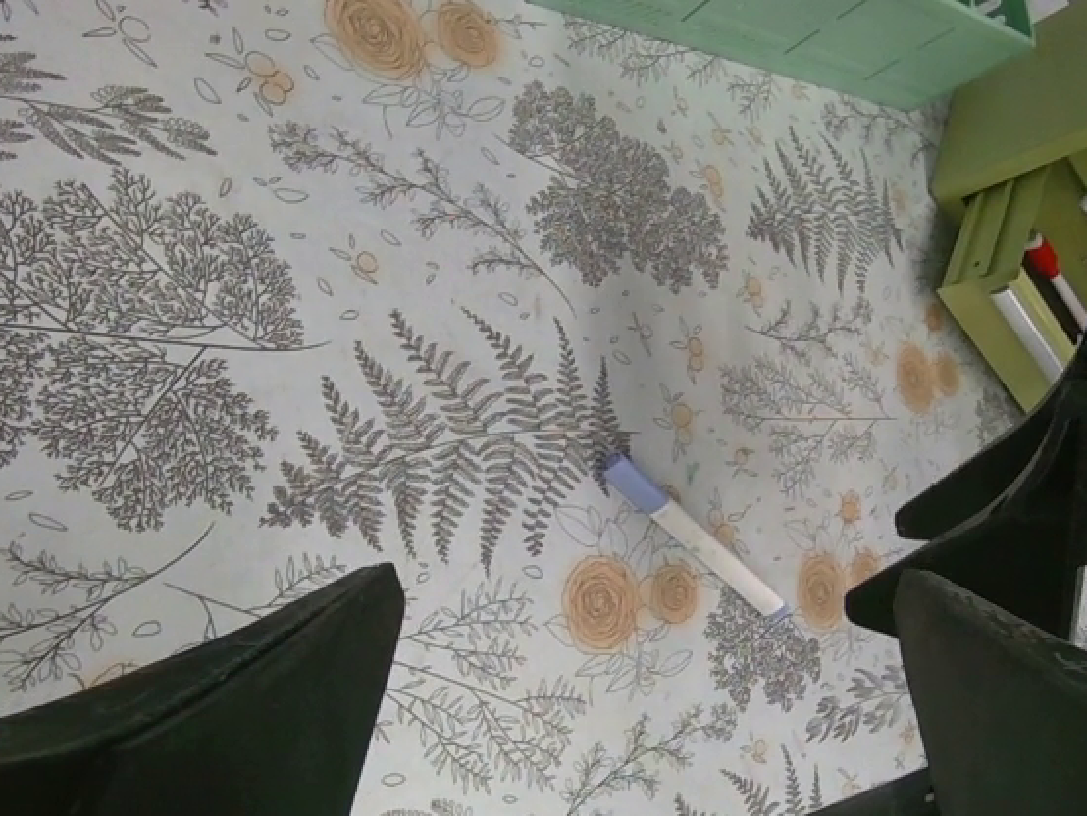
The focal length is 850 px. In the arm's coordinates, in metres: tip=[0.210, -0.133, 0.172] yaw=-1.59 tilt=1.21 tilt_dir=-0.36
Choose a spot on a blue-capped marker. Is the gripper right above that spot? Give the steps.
Blue-capped marker: at (644, 495)
Going straight down, the gripper lands at: (309, 613)
Gap right in the image ≈ 0.134 m
Gap up in the image ≈ 0.056 m
Image right, in the arm's axes = (cos(yaw), sin(yaw)) = (cos(-1.59), sin(-1.59)) = (-0.019, -1.000)
Image up, in the arm's axes = (-sin(yaw), cos(yaw)) = (1.000, -0.019)
Move = gap right · image right + gap up · image up = 0.134 · (-0.019, -1.000) + 0.056 · (1.000, -0.019) = (0.053, -0.135) m
Goal = tip + move = (0.210, -0.133) + (0.053, -0.135) = (0.263, -0.268) m
Length of the move = √(0.053² + (-0.135)²) = 0.145 m
Lined up (within 0.02 m)? 0.145 ≥ 0.02, so no
